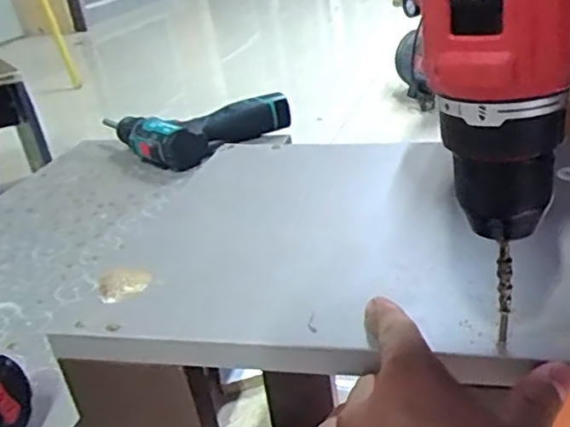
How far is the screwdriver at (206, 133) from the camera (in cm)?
85.1
